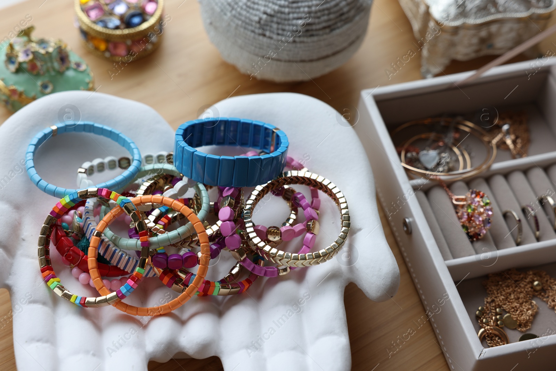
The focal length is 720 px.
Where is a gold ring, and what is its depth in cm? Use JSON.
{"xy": [518, 225], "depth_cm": 45.2}
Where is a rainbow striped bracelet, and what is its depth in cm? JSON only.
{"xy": [96, 234], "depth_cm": 37.6}
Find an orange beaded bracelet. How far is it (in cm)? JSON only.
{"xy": [186, 291], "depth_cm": 36.9}
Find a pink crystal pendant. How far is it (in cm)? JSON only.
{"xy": [474, 214], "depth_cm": 45.4}
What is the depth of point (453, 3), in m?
0.498
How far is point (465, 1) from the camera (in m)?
0.496
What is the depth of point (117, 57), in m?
0.538
